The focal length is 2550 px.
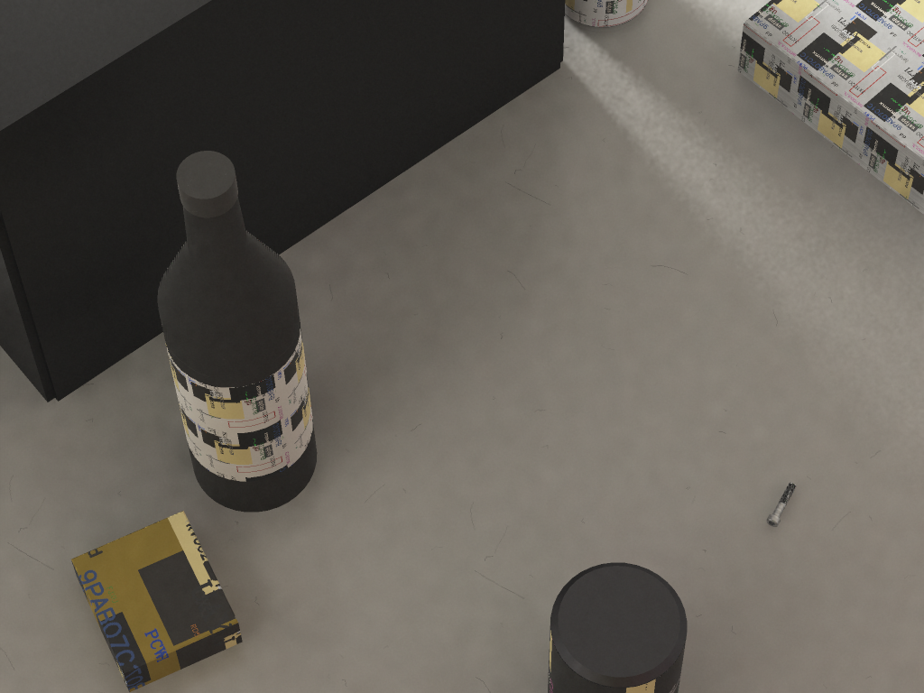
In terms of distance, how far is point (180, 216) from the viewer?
1521 mm

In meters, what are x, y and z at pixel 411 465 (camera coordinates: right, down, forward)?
(-0.031, 0.072, 1.550)

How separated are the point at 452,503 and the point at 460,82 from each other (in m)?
0.279

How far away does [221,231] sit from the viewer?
131.7 cm

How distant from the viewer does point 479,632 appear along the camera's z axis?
58.77 inches

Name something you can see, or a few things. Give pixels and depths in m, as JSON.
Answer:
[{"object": "box", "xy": [157, 601], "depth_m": 1.474}, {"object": "bolt", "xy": [780, 505], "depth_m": 1.526}]

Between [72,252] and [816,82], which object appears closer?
[72,252]

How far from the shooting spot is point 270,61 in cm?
146.9

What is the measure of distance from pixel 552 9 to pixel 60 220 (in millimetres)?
379

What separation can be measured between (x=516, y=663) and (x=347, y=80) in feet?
1.194

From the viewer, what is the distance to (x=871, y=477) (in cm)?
154.2

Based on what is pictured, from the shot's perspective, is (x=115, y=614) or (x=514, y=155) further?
(x=514, y=155)

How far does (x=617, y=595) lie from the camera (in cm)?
138.3

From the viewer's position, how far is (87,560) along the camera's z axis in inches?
58.60

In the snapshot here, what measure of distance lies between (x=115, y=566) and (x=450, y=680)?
20.6 centimetres

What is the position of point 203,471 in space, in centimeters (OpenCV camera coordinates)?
(-15.4, 7.4, 151.4)

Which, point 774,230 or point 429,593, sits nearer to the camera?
point 429,593

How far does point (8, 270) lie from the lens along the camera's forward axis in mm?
1447
